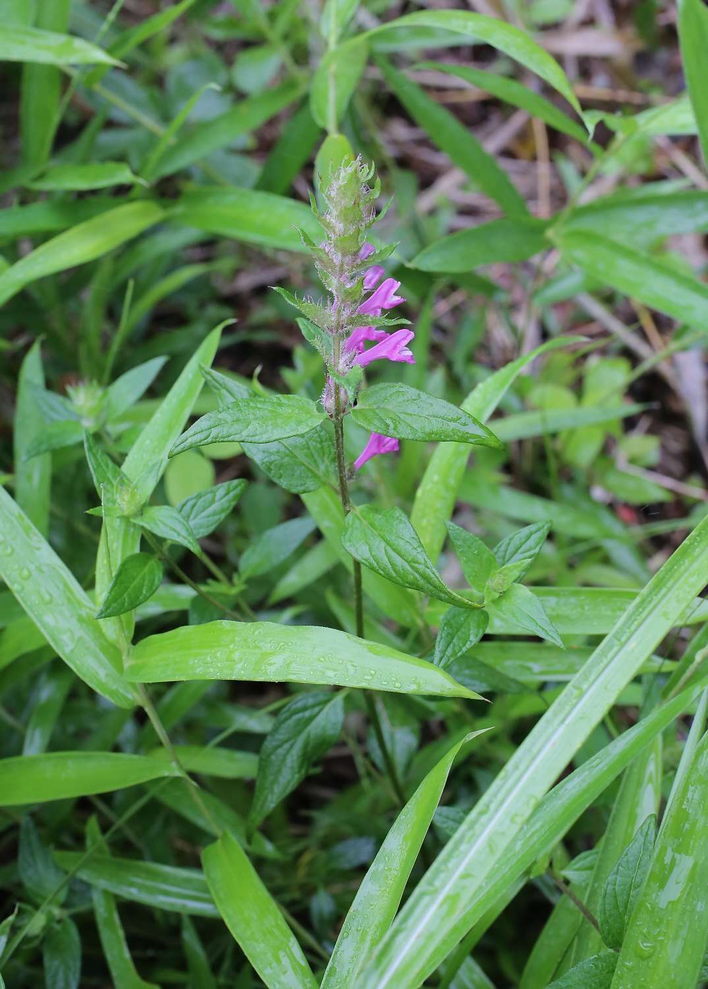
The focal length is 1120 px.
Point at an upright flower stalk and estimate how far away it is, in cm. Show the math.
Pixel: (356, 341)
Opposite edges: (346, 163), (401, 801)
Size in the image = √((401 - 346)² + (801 - 163)²) = 640 px
Real size ≈ 16.8 cm
Depth = focal length · real size / size in the image = 1120 · 16.8 / 640 = 29.4 cm
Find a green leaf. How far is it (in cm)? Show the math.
Pixel: (285, 660)
Opposite edges: (134, 648), (474, 695)
Size in the image = √((474 - 134)² + (695 - 648)²) = 343 px
Real size ≈ 9.8 cm
Depth = focal length · real size / size in the image = 1120 · 9.8 / 343 = 32.0 cm
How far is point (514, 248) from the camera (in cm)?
47.3
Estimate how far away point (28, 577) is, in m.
0.351
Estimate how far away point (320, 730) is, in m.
0.362
